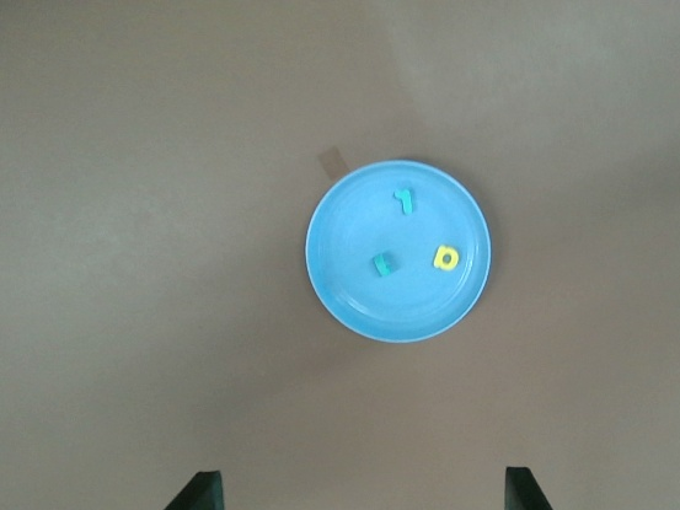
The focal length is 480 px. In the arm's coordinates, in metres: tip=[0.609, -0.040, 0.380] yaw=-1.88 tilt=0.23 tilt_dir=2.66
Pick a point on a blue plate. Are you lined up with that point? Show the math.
Blue plate: pixel (397, 239)
Going straight down, the gripper lands at: (401, 249)
Error right in the image ≈ -0.003 m
Error up in the image ≈ 0.010 m
Image right, in the arm's axes = (cos(yaw), sin(yaw)) = (cos(-1.88), sin(-1.88)) = (-0.304, -0.953)
Image up, in the arm's axes = (-sin(yaw), cos(yaw)) = (0.953, -0.304)
Move = error right × image right + error up × image up = -0.003 × (-0.304, -0.953) + 0.010 × (0.953, -0.304) = (0.010, 0.000) m
Target = tip + move = (0.609, -0.040) + (0.010, 0.000) = (0.619, -0.040) m
Distance to move = √(0.010² + 0.000²) = 0.010 m
Lined up (within 0.02 m)? 0.010 < 0.02, so yes
